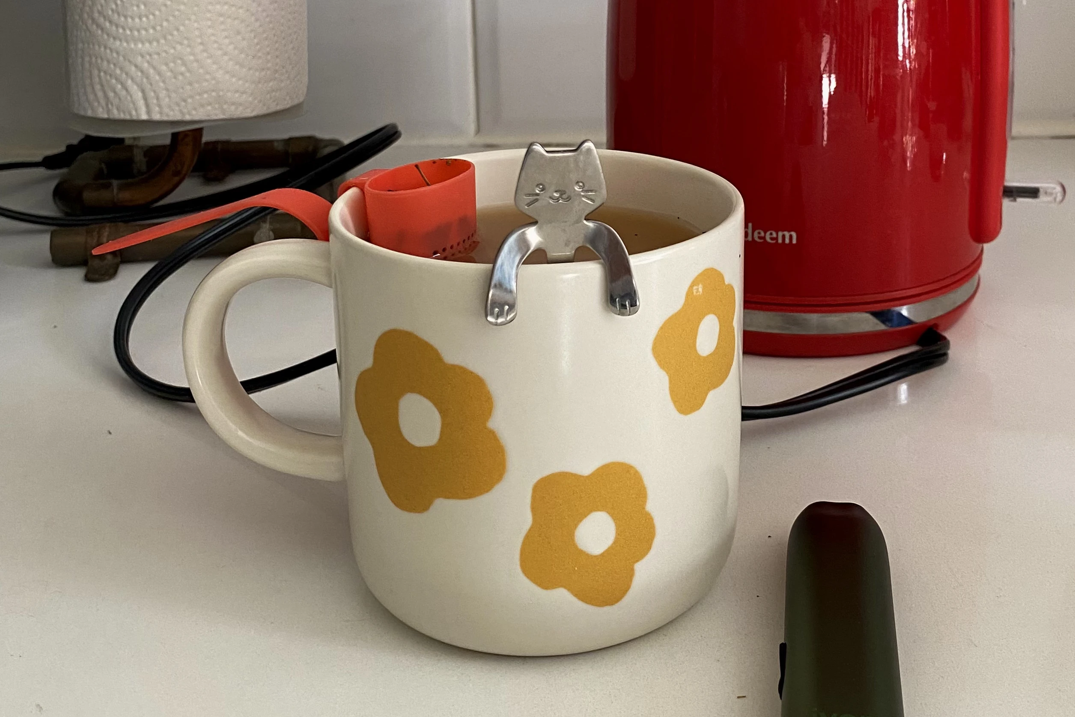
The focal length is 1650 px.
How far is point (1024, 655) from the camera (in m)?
0.376
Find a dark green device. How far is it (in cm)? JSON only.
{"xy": [841, 680], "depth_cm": 34.3}
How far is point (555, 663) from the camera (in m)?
0.374
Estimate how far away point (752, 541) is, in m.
0.421
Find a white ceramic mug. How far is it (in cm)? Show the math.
Pixel: (516, 419)
Edges: (185, 367), (734, 450)
Size in pixels = √((734 − 185)² + (450 − 367)²) = 555 px
True size ≈ 12.3 cm
Distance = focal length × true size ÷ size in pixels = 1650 × 12.3 ÷ 555 = 36.6 cm
